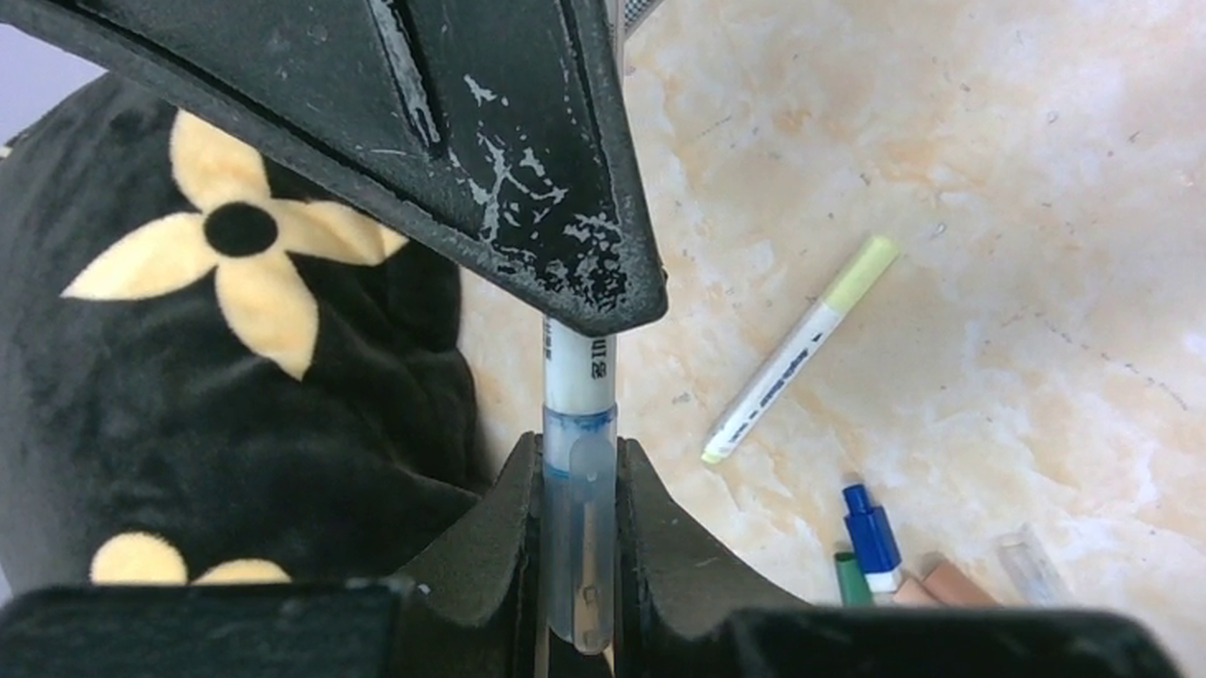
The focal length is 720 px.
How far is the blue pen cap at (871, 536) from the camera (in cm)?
26.9
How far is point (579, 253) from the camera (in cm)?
9.7
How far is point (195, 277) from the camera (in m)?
0.361
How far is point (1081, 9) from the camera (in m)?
0.214
